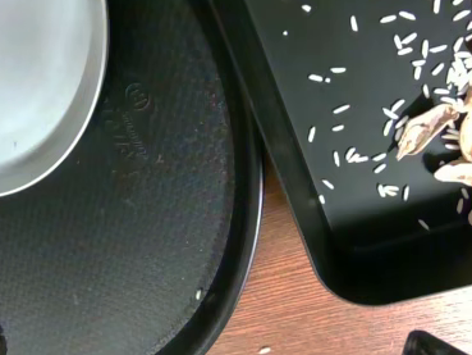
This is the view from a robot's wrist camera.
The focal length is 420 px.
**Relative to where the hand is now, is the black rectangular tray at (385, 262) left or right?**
right

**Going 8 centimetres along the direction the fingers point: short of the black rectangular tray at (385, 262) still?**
yes

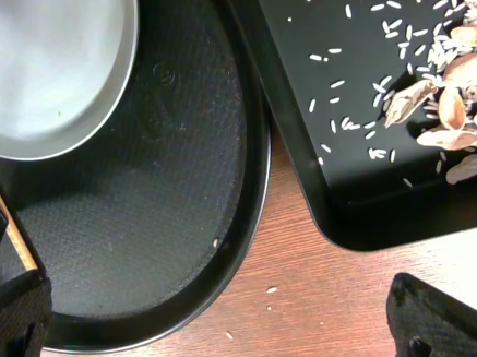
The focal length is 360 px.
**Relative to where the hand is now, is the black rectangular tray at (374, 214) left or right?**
right

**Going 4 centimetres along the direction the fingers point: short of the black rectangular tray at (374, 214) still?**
yes

